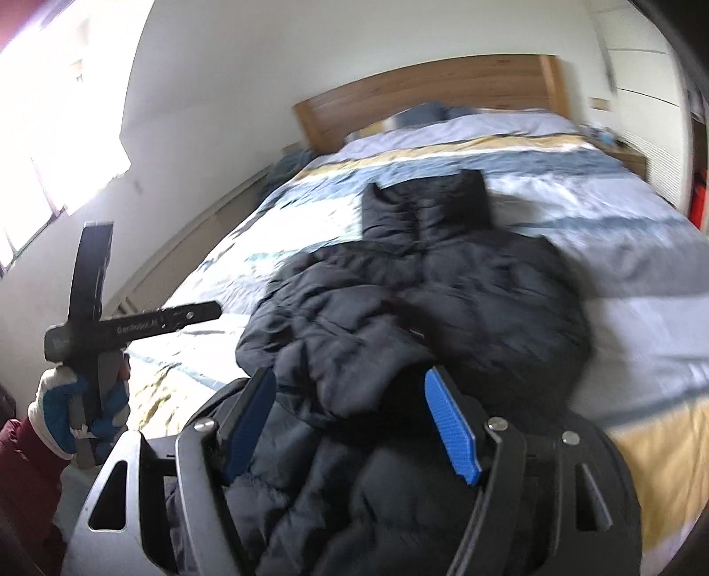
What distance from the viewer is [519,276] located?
0.278 metres

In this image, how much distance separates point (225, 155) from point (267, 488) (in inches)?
78.93

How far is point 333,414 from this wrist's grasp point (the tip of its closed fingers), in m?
0.129

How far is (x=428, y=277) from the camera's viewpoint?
42.0 centimetres

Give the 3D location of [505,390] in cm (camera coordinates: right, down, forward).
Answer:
(13.6, 8.1, 20.2)

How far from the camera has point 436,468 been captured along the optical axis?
0.597 ft

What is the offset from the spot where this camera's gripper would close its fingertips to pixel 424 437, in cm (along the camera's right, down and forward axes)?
(6.3, 8.5, 8.0)

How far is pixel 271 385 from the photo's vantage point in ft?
0.350

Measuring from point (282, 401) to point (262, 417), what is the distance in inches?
8.22

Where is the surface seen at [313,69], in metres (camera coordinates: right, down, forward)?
(-0.258, -1.588, 1.373)

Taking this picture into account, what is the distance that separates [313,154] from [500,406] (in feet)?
6.287

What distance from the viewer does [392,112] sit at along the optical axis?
144.8cm

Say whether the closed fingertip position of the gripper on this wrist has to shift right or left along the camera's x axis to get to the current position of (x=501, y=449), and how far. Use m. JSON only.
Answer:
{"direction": "right", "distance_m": 0.041}

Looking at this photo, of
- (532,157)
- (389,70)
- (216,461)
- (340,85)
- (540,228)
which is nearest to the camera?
(216,461)

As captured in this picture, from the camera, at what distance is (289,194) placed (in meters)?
1.254

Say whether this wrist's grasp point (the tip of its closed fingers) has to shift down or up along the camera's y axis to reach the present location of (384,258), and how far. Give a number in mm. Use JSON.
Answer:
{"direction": "up", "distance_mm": 106}

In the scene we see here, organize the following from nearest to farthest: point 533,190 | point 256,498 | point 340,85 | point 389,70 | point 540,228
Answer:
1. point 256,498
2. point 540,228
3. point 533,190
4. point 389,70
5. point 340,85

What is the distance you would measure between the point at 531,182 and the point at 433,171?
367mm

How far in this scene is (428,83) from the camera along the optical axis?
1.243m

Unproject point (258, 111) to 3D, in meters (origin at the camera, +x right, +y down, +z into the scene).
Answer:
(-0.724, -1.469, 1.676)

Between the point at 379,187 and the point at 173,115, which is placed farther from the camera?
the point at 173,115

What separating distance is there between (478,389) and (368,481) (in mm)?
126

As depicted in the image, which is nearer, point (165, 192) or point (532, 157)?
point (532, 157)

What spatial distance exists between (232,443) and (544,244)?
418 millimetres

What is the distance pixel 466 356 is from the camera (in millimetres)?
234

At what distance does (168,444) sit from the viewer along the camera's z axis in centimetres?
6.5

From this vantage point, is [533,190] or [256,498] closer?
[256,498]
